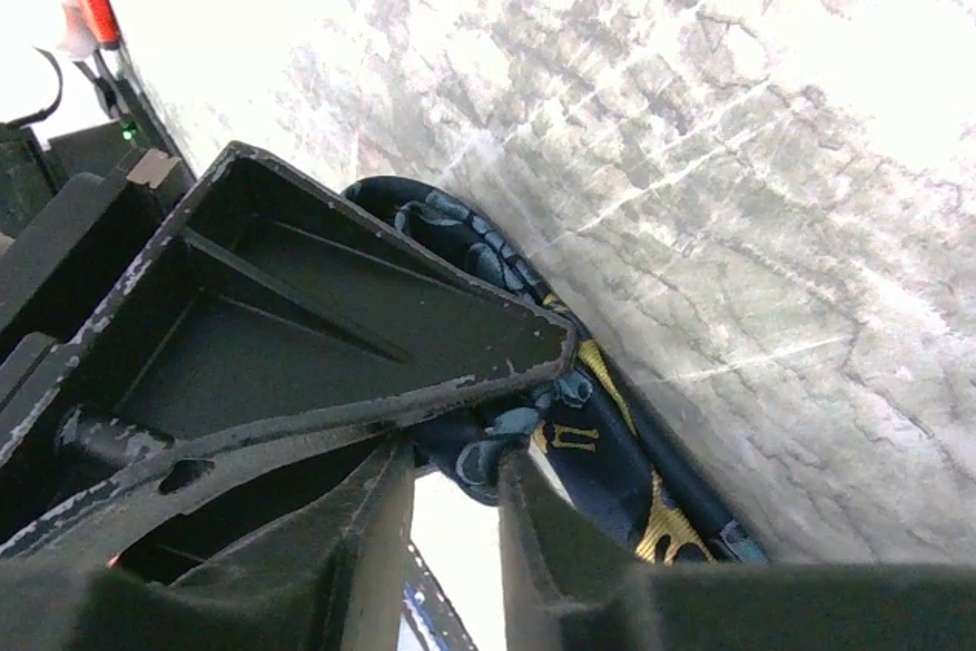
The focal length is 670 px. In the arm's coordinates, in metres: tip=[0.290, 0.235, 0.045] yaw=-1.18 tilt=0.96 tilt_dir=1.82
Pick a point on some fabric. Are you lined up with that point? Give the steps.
Fabric: at (632, 482)
Spot straight below the gripper: (571, 388)
Gap right in the image ≈ 0.029 m
Gap up in the image ≈ 0.000 m
Image right, in the arm's axes = (cos(yaw), sin(yaw)) = (cos(-1.18), sin(-1.18)) = (0.381, -0.925)
Image up, in the arm's axes = (-sin(yaw), cos(yaw)) = (0.925, 0.381)
Move = gap right × image right + gap up × image up = 0.029 × (0.381, -0.925) + 0.000 × (0.925, 0.381) = (0.011, -0.027) m
Target = tip + move = (0.290, 0.235) + (0.011, -0.027) = (0.301, 0.208) m
Length of the move = √(0.011² + (-0.027)²) = 0.029 m
Lined up (within 0.02 m)? 0.029 ≥ 0.02, so no
